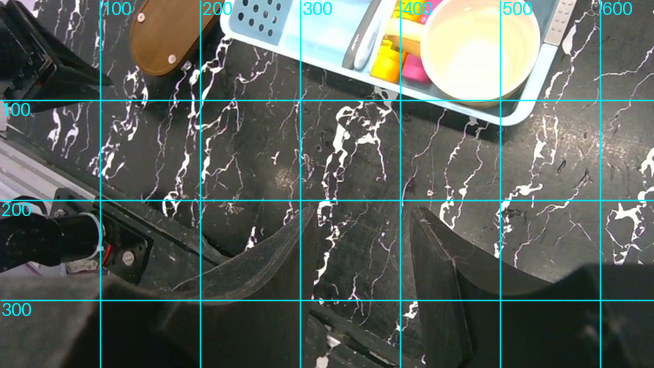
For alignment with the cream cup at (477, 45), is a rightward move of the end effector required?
yes
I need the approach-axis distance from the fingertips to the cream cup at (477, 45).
0.151 meters
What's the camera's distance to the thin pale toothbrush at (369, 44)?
0.386 meters
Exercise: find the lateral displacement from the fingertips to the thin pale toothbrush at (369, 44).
0.011 meters right
